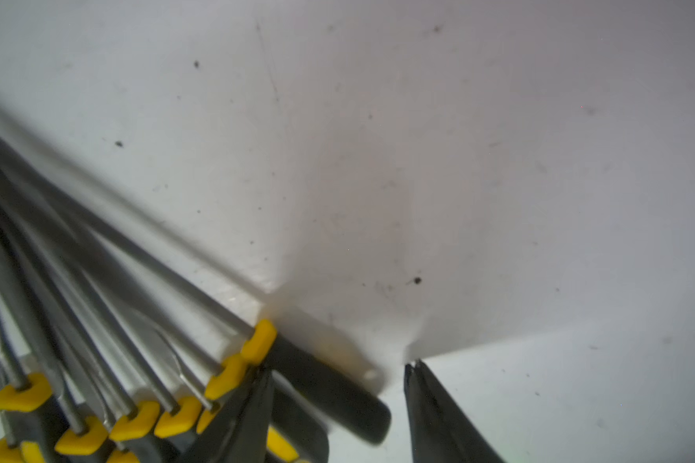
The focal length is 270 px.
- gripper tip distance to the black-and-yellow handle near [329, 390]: 0.9 centimeters.
